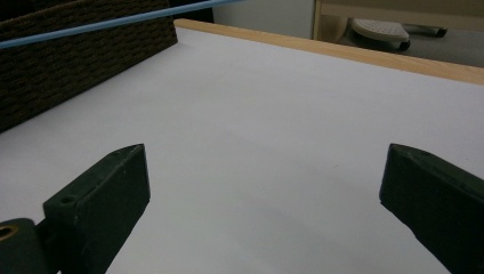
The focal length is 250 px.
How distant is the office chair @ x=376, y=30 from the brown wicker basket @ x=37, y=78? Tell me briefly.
182.2 cm or so.

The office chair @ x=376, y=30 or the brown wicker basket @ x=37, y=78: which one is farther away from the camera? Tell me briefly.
Probably the office chair.

